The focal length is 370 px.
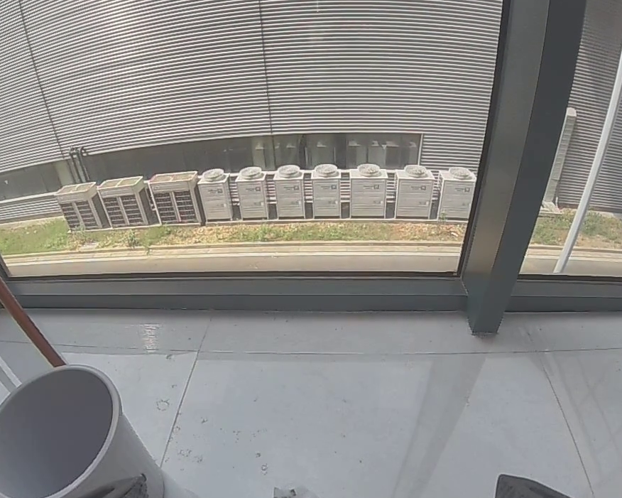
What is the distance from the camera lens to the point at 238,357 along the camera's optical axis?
2.618 feet

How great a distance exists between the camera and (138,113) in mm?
762

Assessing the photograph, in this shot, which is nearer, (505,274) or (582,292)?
(505,274)

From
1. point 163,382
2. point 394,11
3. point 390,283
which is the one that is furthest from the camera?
point 390,283

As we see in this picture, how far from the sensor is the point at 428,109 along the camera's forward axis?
2.380ft

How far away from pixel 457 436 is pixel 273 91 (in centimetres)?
76.1

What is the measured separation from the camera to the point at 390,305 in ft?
2.927

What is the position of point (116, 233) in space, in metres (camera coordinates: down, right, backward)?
(-0.053, -0.527, -0.946)

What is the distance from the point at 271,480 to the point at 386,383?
0.303 m

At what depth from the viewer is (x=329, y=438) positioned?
24.32 inches

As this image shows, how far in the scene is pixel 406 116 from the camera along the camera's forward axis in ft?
2.424

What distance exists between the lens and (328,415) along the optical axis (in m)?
0.660

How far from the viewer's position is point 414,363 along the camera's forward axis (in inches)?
29.77

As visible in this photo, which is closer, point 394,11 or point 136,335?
point 394,11

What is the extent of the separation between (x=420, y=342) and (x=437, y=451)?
27.5 centimetres

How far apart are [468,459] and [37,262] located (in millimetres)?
1286

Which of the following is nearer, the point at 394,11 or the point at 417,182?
the point at 394,11

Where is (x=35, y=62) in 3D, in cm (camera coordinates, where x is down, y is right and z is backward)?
(-44.5, -62.0, -69.3)

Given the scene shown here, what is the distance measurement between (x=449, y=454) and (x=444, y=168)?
0.591m

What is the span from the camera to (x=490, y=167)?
73.0 cm

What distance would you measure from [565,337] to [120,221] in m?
1.184

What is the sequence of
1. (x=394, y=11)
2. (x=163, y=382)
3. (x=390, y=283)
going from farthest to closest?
(x=390, y=283), (x=163, y=382), (x=394, y=11)

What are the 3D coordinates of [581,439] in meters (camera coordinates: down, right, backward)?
(0.357, 0.538, -0.556)
